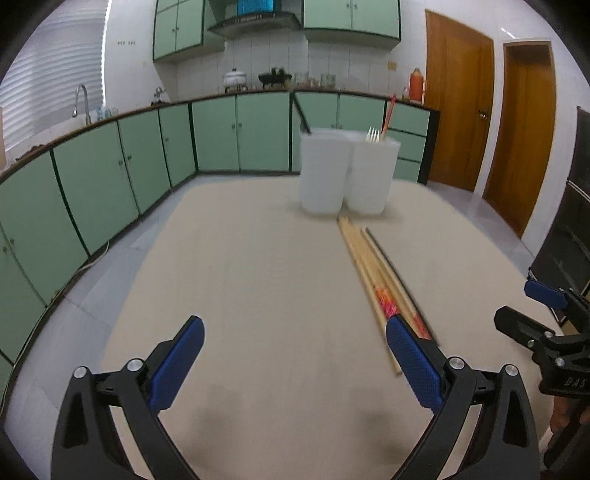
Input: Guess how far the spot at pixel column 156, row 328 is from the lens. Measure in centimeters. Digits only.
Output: 17.9
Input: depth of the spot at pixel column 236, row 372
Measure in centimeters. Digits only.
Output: 15.5
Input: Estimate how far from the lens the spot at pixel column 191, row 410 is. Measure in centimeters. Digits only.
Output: 12.4
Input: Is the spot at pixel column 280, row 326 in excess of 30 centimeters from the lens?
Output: no
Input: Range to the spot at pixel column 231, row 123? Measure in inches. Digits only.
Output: 65.3
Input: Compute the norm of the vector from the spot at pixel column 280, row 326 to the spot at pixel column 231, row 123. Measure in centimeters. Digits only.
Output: 193.5
